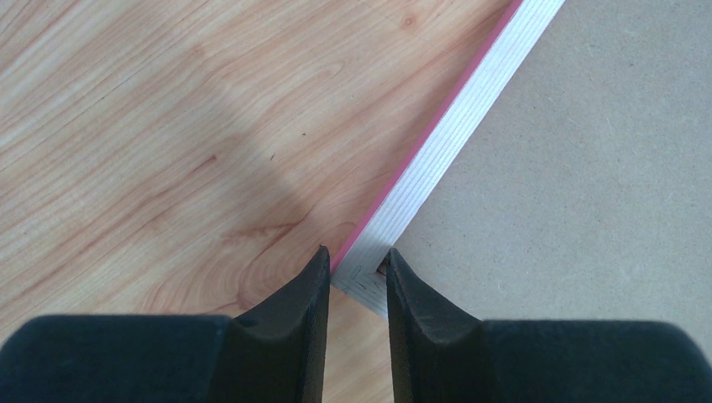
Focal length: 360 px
[request] Between pixel 578,244 and pixel 51,92, what's closest to the camera?
[reply] Pixel 51,92, it seems.
[request] Looking at this photo, what's the depth of pixel 655,290?
[reply] About 17.3 cm from the camera.
[request] Please report the distance between the lens and pixel 394,168.
[reply] Roughly 16.1 cm from the viewpoint.
